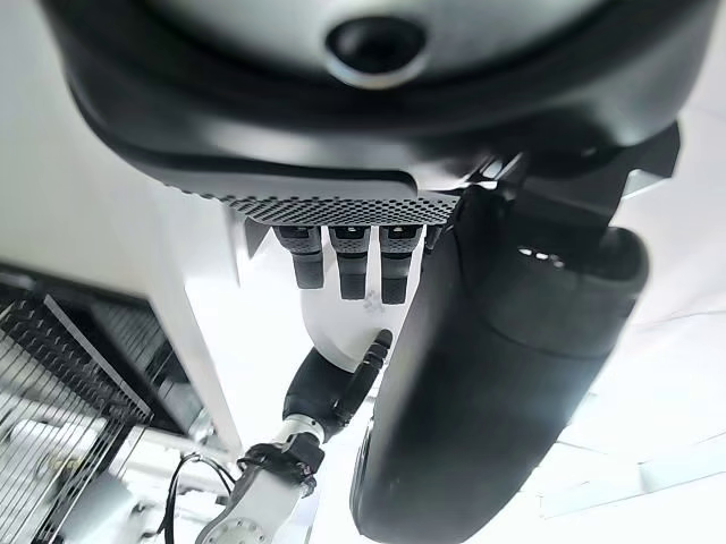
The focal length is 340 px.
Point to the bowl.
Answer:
(339, 330)

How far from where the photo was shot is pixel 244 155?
2.45 inches

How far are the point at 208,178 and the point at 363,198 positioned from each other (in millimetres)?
33

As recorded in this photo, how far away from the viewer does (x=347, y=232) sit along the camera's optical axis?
0.475 feet

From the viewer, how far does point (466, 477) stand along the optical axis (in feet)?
0.250

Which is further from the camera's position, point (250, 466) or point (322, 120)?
point (250, 466)

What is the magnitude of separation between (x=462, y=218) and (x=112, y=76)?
0.057 meters

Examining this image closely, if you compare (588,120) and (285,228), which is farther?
(285,228)

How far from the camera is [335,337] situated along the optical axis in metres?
0.389

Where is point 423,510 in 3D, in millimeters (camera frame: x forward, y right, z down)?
(85, 11, 55)

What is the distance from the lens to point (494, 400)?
2.58 inches

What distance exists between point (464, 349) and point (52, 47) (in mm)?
287

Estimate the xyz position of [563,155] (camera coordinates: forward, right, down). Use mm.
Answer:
(55, 29, -21)

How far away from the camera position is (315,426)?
0.364 meters

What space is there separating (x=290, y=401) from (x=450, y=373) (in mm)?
352

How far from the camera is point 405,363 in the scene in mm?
76

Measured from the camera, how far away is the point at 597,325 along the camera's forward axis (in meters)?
0.055

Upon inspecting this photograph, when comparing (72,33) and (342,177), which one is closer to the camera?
(72,33)
